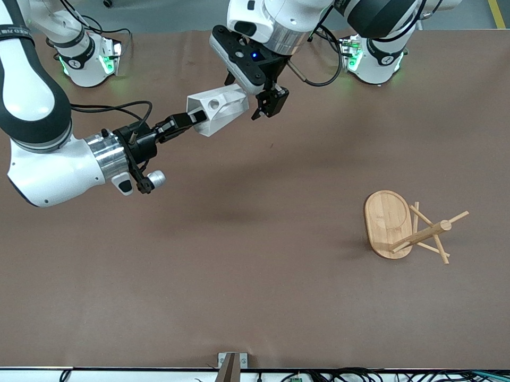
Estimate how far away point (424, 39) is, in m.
1.353
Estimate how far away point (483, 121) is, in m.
1.221
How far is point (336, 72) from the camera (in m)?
1.312
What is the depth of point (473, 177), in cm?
114.8
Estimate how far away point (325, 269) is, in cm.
104.6
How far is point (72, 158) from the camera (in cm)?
57.2
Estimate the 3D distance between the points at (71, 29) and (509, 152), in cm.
149.7
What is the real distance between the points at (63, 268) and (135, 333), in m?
0.308
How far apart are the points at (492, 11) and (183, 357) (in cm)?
306.0
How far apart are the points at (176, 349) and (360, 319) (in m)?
0.534
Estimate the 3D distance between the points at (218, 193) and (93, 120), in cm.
53.8
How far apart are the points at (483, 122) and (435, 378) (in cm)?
86.7
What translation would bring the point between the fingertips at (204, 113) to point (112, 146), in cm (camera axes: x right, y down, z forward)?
-14.9, 8.2, -11.8
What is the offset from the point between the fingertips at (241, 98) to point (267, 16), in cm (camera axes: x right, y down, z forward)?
3.0, -6.1, -21.3
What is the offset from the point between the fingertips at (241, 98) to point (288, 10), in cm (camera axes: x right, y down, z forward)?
5.5, -5.6, -23.7
